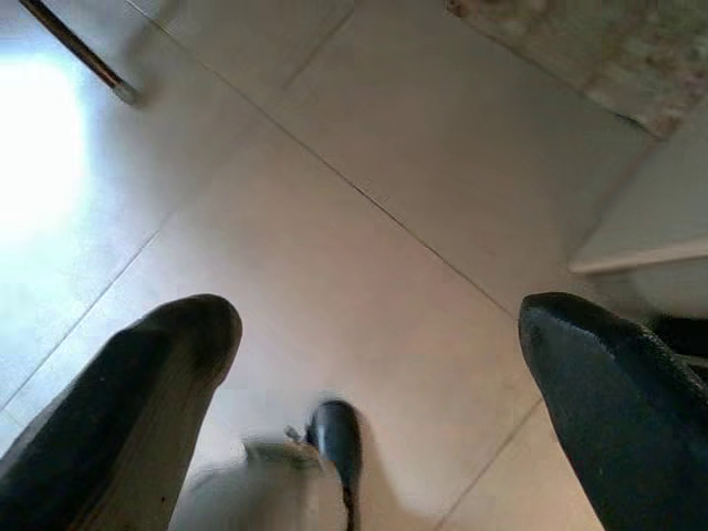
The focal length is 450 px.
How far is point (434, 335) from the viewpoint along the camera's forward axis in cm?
64.2

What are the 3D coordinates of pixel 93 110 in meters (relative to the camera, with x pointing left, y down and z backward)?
(0.407, -0.240, -0.696)

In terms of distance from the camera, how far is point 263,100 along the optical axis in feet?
2.25

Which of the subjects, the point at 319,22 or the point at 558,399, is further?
the point at 319,22

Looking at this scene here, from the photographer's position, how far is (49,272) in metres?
0.68

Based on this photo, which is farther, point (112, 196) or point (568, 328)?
point (112, 196)

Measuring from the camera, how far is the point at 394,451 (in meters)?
0.63

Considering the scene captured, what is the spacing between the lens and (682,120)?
636 mm

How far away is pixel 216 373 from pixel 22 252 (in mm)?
762

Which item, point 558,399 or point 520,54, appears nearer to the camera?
point 558,399

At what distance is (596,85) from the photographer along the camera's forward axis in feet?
2.18

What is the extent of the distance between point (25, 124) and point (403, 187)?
1.963 feet

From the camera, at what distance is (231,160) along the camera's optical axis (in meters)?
0.68

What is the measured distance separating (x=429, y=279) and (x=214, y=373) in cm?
57.7

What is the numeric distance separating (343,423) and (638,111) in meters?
0.63

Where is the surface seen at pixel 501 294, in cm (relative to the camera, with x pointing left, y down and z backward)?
(-21.3, 4.6, -64.5)

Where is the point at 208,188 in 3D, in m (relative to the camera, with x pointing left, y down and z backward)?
(0.220, -0.113, -0.678)

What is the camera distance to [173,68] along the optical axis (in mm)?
695

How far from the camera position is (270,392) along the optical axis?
64.3cm

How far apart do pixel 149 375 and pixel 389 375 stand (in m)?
0.60

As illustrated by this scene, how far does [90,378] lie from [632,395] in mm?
77
